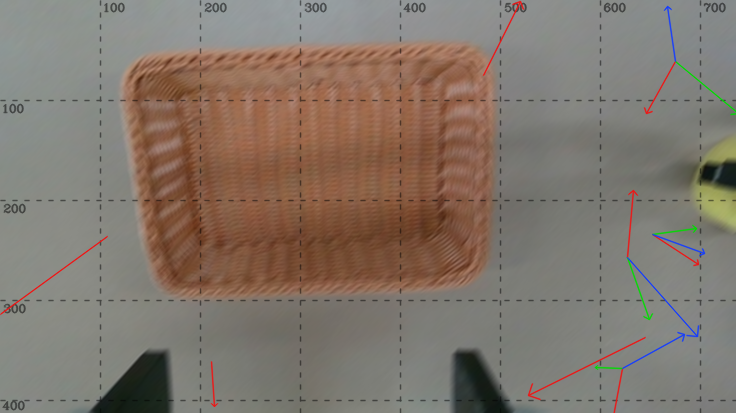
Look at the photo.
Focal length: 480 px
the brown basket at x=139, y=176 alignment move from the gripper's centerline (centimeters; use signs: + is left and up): +18, +4
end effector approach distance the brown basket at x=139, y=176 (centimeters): 29
